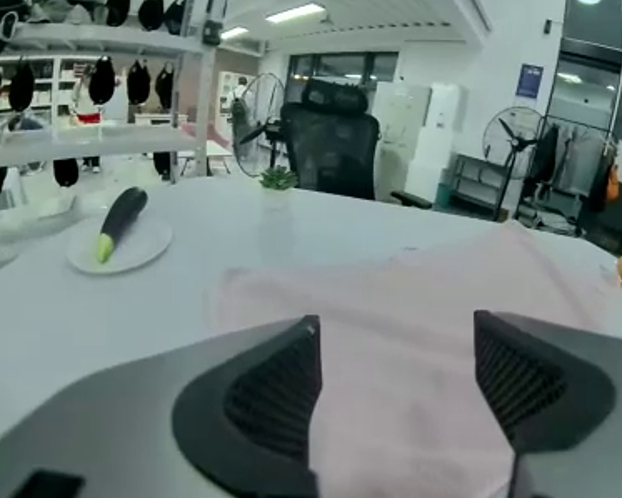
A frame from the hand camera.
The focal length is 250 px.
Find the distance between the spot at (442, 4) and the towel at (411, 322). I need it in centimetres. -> Just about 309.5 centimetres.
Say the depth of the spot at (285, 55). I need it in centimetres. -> 466.6 centimetres or so.
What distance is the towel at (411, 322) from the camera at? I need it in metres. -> The depth is 0.273 metres.
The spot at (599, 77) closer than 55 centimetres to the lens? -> Nope.
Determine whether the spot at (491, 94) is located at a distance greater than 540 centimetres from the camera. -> Nope.
